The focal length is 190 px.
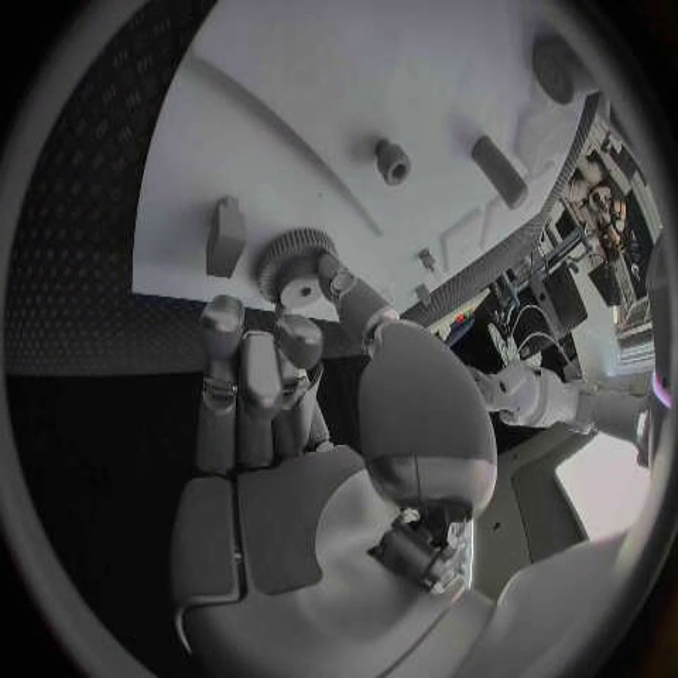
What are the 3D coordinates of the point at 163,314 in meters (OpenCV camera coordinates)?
(-0.132, -0.015, 0.112)

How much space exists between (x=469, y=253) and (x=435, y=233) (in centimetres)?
12.1

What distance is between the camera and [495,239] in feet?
0.75

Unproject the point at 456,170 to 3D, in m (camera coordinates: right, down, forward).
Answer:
(0.080, -0.088, 0.090)

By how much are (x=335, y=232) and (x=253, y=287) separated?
7.0 centimetres

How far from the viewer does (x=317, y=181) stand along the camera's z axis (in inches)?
3.38

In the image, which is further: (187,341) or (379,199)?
(187,341)

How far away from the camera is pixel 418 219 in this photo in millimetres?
129

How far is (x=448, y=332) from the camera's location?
1601 mm

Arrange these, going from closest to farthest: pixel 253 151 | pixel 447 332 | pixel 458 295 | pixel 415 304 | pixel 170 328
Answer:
pixel 253 151, pixel 170 328, pixel 415 304, pixel 458 295, pixel 447 332

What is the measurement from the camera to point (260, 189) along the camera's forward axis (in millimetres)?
78

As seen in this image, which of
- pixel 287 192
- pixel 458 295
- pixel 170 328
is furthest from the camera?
pixel 458 295

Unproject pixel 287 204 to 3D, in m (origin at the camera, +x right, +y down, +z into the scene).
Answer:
(-0.025, -0.058, 0.091)

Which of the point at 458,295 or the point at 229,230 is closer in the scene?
the point at 229,230

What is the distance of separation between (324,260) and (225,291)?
76mm

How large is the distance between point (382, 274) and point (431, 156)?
0.415 feet

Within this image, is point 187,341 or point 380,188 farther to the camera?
point 187,341

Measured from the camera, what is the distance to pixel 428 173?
0.09 metres

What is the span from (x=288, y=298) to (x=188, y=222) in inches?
2.95

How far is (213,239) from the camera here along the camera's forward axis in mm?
66

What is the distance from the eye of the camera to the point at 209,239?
7.2cm

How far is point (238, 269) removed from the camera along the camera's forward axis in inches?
4.51

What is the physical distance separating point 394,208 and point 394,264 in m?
0.09
